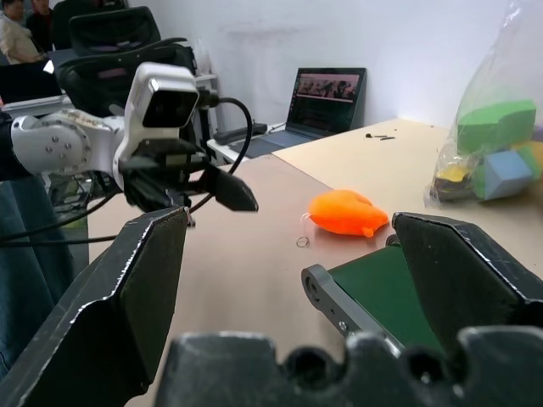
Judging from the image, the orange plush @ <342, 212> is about 9.7 cm long.
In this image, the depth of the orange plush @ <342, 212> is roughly 41.6 cm.
